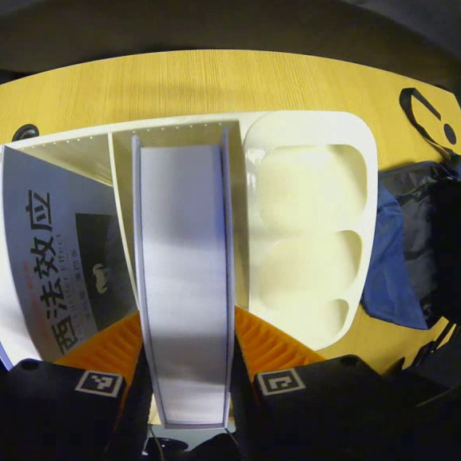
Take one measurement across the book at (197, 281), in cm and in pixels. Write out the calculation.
Physical span ≈ 4.1 cm
Edge pixels: (136, 285), (233, 279)
Span in the image = √((233 − 136)² + (285 − 279)²) = 97 px
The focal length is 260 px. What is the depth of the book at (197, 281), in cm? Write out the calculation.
Distance from the camera = focal length × physical span ÷ span in the image = 260 × 4.1 ÷ 97 = 11.0 cm
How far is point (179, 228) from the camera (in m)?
0.104
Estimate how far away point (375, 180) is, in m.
0.152
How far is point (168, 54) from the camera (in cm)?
33.9
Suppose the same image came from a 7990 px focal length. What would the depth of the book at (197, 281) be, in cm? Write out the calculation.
Distance from the camera = focal length × physical span ÷ span in the image = 7990 × 4.1 ÷ 97 = 337.7 cm
